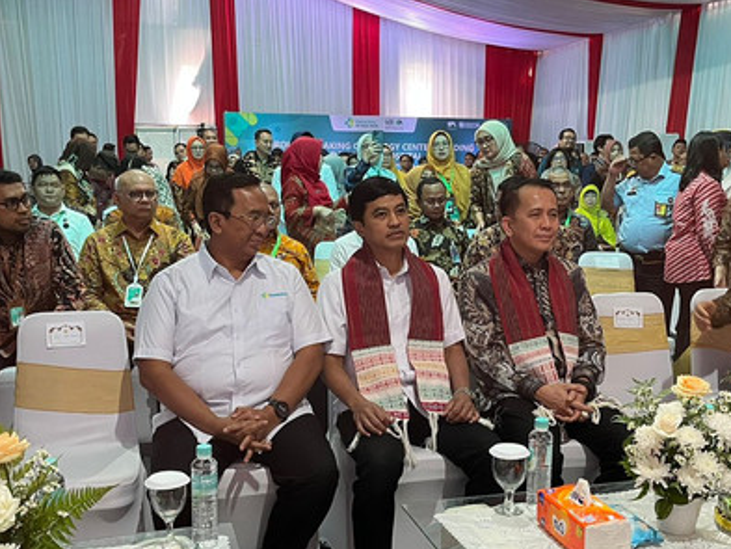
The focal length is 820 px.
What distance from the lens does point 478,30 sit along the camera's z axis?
48.5 ft

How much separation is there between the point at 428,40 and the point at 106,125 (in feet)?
19.6

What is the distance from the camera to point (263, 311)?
278cm

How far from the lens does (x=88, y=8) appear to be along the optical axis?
43.2 ft

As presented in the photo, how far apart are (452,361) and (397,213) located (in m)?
0.57

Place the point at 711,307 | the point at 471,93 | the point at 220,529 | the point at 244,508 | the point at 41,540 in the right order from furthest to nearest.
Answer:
the point at 471,93
the point at 711,307
the point at 244,508
the point at 220,529
the point at 41,540

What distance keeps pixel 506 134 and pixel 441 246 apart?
177cm

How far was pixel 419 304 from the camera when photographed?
2.95m

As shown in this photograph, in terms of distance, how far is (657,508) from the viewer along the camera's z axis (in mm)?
1932

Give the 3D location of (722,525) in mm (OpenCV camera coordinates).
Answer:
(867, 610, 1961)

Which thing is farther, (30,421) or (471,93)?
(471,93)

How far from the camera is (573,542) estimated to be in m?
1.83

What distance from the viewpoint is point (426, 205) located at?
13.9ft

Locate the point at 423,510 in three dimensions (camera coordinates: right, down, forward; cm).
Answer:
(15, 63, 215)

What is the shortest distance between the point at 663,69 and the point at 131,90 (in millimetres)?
8180

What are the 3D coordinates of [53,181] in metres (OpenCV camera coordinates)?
(-1.72, -0.51, 4.55)

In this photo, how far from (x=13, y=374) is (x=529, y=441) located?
187cm

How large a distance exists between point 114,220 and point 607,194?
14.4 feet

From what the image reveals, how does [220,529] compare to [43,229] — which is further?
[43,229]

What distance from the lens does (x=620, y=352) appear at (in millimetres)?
3274

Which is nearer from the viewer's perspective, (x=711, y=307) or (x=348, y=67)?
(x=711, y=307)

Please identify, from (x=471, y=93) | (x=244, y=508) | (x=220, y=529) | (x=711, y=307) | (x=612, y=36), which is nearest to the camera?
(x=220, y=529)

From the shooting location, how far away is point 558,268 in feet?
10.0
